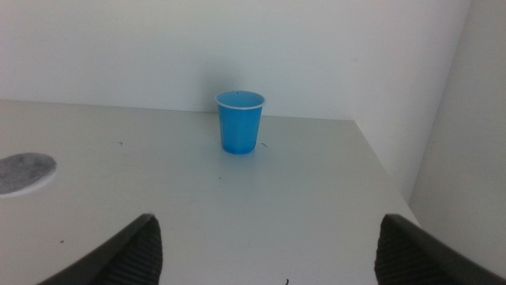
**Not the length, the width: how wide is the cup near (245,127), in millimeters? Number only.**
56

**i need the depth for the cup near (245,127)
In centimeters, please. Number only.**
49.6

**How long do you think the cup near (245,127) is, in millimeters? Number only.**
95

